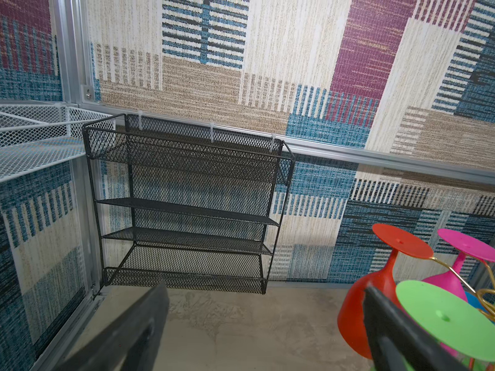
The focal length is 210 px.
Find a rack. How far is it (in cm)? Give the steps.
Pixel: (201, 183)
Endpoints: (94, 198), (283, 208)
Span in the image = sqrt((283 - 94)^2 + (208 - 198)^2) = 189 px
Real span ≈ 45.1 cm
Distance from the camera = focal length * real span / span in the image = 210 * 45.1 / 189 = 50.1 cm
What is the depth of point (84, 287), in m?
0.513
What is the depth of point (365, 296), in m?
0.101
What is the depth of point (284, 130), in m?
0.496
